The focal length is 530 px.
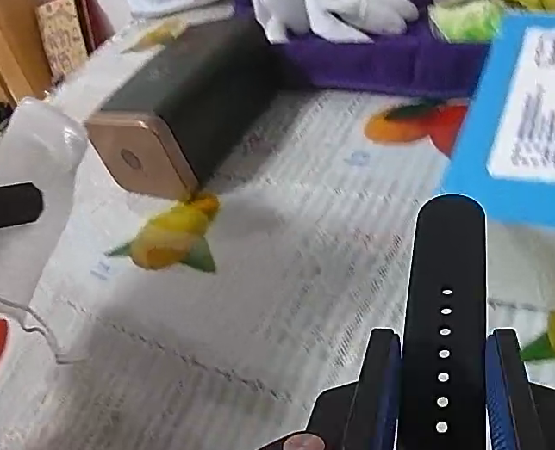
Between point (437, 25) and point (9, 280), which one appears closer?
point (9, 280)

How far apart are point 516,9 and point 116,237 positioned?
308mm

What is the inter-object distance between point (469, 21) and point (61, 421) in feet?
1.16

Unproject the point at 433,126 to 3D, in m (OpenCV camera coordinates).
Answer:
(0.092, -0.059, 0.303)

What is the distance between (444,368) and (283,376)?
12.1cm

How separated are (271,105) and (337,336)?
206mm

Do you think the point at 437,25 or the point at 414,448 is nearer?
the point at 414,448

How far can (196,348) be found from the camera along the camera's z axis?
0.25m

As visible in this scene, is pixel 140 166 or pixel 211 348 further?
pixel 140 166

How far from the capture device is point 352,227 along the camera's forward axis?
27.2 cm

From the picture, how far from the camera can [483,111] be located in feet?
0.69

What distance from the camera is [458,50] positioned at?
0.966ft

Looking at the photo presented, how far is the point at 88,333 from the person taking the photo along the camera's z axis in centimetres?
28.9

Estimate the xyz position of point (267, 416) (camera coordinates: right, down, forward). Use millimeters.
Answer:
(-8, 80, 215)

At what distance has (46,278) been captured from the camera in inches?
13.30

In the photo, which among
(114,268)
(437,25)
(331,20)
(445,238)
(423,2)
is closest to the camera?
(445,238)

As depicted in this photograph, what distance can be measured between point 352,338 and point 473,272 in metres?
0.10

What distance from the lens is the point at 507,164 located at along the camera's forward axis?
183 millimetres

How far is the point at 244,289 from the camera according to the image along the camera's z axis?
0.27m

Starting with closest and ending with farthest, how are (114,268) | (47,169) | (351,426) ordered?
(351,426), (47,169), (114,268)

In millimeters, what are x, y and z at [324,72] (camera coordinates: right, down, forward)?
(30, -105, 357)

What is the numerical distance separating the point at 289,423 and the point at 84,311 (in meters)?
0.15

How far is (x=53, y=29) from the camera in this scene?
958 millimetres
